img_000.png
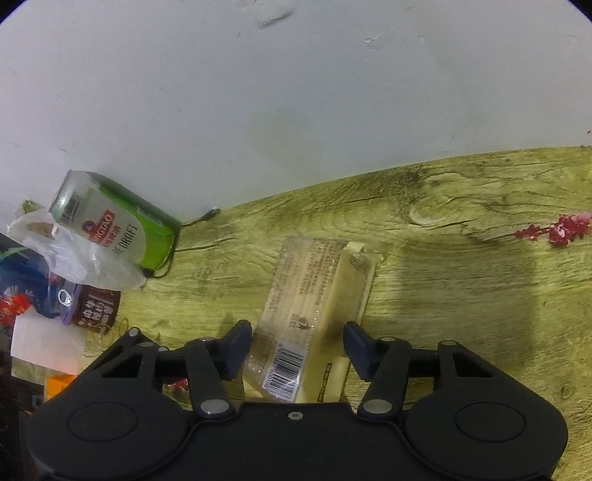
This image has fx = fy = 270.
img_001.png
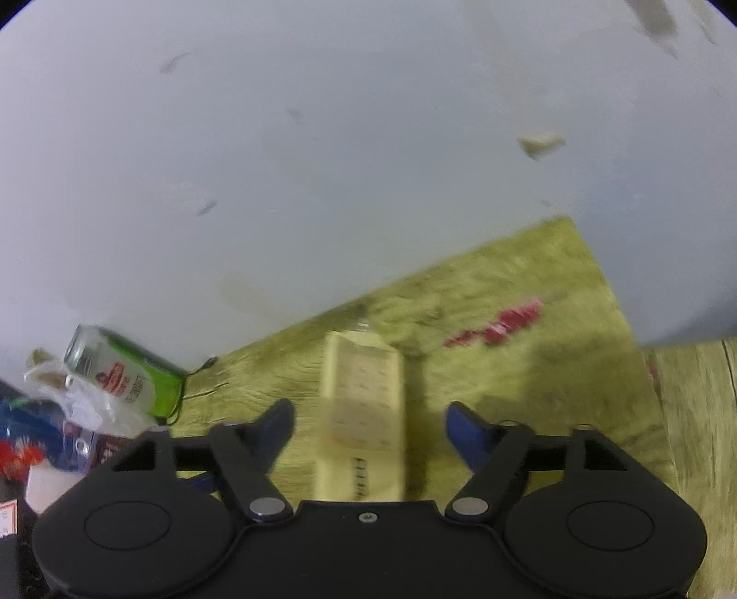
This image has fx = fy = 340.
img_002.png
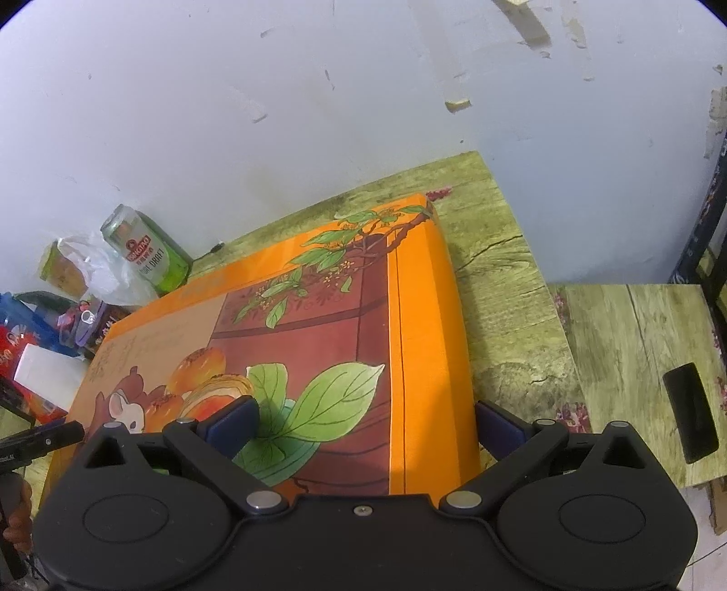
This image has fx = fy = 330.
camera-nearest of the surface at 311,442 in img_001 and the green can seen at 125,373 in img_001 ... surface at 311,442 in img_001
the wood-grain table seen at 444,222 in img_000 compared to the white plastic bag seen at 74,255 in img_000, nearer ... wood-grain table
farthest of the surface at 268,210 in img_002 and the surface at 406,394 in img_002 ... surface at 268,210 in img_002
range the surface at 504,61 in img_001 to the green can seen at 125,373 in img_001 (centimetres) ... 45.4
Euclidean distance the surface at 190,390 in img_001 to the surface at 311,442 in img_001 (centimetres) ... 22.9
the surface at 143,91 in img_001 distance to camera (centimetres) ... 13.6
